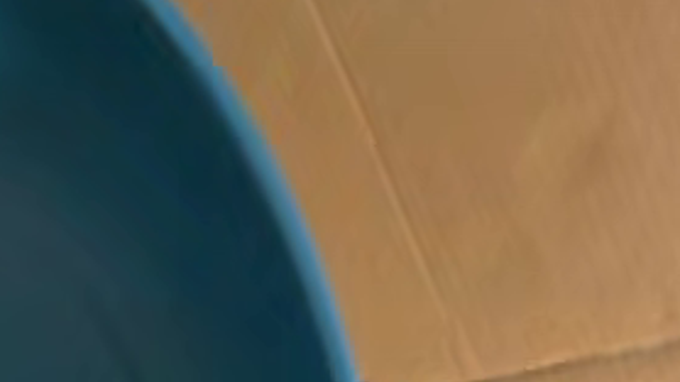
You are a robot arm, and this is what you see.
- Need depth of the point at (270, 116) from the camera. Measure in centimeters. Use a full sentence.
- The estimated depth of the point at (270, 116) from the camera is 36.8 centimeters.
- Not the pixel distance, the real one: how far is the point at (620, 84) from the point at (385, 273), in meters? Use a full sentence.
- The distance separating the point at (620, 84) and the point at (385, 273) is roughly 0.132 meters.
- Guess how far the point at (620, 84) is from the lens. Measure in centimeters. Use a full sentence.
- Seen from the camera, the point at (620, 84) lies at a depth of 30.0 centimeters.
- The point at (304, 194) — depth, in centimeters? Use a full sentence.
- The camera sees the point at (304, 194) at a depth of 37.2 centimeters.
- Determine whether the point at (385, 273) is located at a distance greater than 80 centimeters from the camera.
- No.
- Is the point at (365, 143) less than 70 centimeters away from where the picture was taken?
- Yes.
